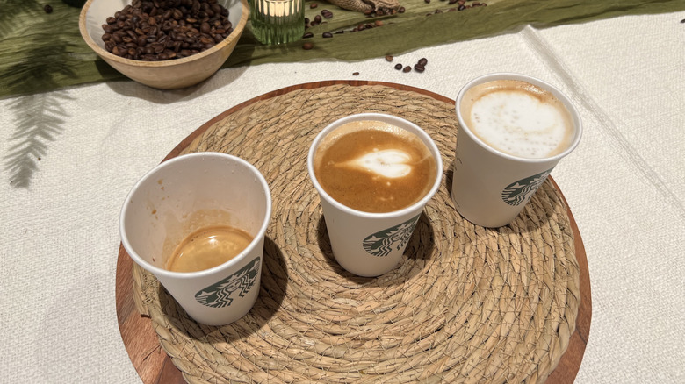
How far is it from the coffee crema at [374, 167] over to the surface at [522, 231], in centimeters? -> roughly 12.9 cm
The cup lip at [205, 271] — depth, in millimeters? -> Depth: 289 mm.
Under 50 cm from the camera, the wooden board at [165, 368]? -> yes
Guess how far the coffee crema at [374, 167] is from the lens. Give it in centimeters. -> 34.4 cm or so.
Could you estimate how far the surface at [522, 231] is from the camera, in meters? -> Estimated at 0.402 m.
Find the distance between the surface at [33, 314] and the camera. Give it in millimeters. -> Estimated at 412 mm.
